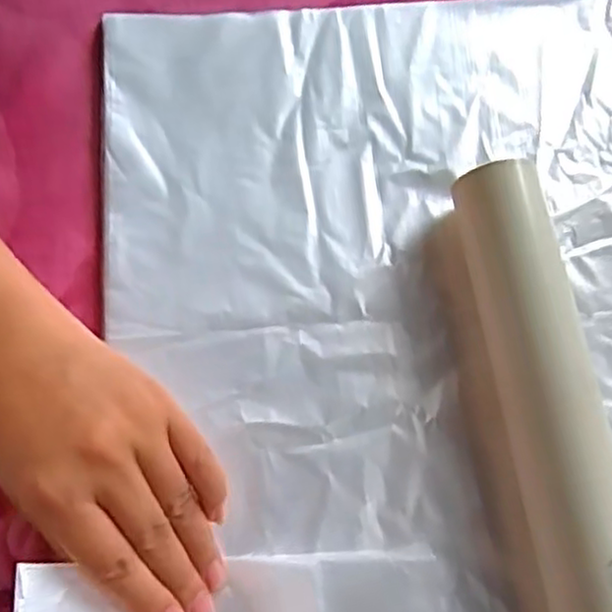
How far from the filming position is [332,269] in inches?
13.07

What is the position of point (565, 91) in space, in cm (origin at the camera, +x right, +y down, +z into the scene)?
(13.2, -10.9, 36.6)

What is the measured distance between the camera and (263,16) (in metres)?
0.367

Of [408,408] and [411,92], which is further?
[411,92]

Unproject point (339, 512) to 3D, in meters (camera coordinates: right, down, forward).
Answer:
(0.014, 0.088, 0.301)

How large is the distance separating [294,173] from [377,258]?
0.194 ft

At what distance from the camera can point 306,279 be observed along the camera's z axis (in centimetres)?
32.9

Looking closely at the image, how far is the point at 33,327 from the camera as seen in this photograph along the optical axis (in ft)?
0.910

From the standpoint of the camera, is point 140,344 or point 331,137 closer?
point 140,344

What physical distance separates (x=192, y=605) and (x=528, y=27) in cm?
32.5

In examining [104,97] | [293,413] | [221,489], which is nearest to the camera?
[221,489]

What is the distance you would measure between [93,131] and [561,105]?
23.8 centimetres

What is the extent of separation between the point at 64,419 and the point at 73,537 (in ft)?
0.138

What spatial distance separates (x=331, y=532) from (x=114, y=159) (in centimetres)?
20.3

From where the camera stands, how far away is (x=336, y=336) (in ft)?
1.060

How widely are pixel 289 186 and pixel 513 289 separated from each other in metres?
0.116

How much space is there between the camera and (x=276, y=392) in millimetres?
313

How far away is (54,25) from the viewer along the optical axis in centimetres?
37.6

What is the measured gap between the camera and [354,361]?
12.58 inches

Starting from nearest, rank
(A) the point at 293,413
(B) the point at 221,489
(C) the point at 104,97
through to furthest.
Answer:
(B) the point at 221,489
(A) the point at 293,413
(C) the point at 104,97

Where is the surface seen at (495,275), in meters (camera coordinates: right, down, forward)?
(0.084, -0.014, 0.317)

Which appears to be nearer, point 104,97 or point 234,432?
point 234,432

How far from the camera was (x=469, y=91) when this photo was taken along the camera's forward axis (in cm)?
36.1
